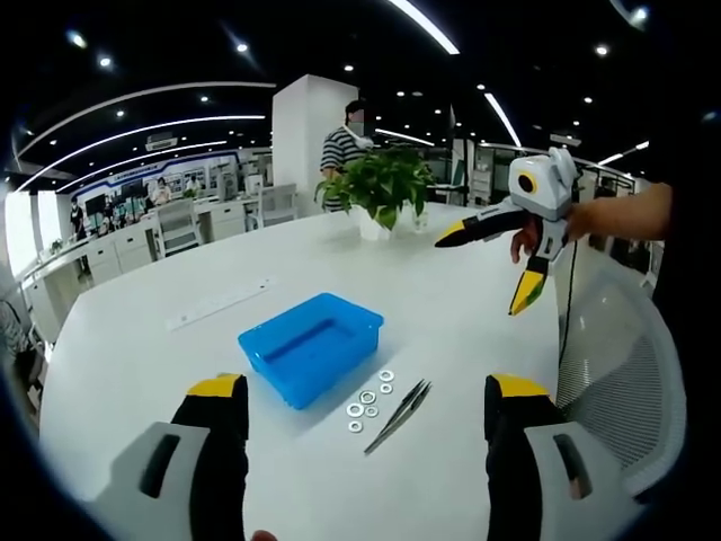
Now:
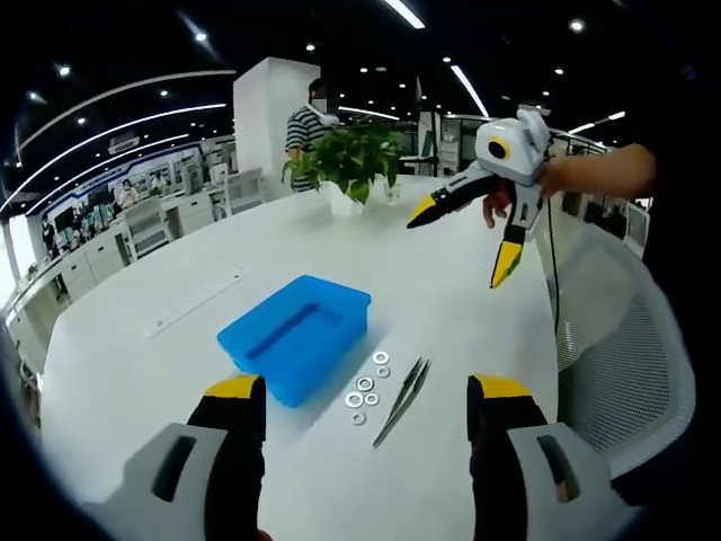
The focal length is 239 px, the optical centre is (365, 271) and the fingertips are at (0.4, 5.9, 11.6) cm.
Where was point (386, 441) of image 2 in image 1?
[378, 450]
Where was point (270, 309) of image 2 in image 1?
[290, 320]
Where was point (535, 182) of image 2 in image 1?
[561, 217]
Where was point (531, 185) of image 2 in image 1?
[557, 220]
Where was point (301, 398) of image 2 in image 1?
[307, 402]
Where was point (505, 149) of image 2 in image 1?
[533, 183]
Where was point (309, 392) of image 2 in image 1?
[315, 398]
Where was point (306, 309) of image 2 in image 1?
[323, 323]
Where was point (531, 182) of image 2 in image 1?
[557, 217]
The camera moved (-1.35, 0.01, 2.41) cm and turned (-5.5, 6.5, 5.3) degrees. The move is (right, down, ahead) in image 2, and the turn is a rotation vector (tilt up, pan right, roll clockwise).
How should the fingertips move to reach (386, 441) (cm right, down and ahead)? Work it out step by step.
Match in image 1: (378, 450)
Lens distortion: too large to triangulate
Estimated depth ≈ 17.9 cm
Right of the camera ≈ 1.9 cm
Down from the camera ≈ 15.8 cm
From the fingertips = (right, down, depth) − fingertips = (1.9, 15.8, 17.9) − (0.4, 5.9, 11.6) = (1.5, 9.9, 6.3) cm
If I closed now, would that point be between the fingertips? no
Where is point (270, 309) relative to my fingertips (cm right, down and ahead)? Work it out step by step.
Match in image 1: (290, 320)
Lens distortion: small
Corrected for the turn = (290, 320) rotated by (5.5, -6.5, -5.3) degrees = (265, 306)
Disparity in x = 265 − 270 = -5 px, too small to triangulate
Estimated depth ≈ 30.3 cm
Right of the camera ≈ -12.8 cm
Down from the camera ≈ 5.2 cm
From the fingertips = (right, down, depth) − fingertips = (-12.8, 5.2, 30.3) − (0.4, 5.9, 11.6) = (-13.2, -0.7, 18.7) cm
If I closed now, would that point be between the fingertips? no
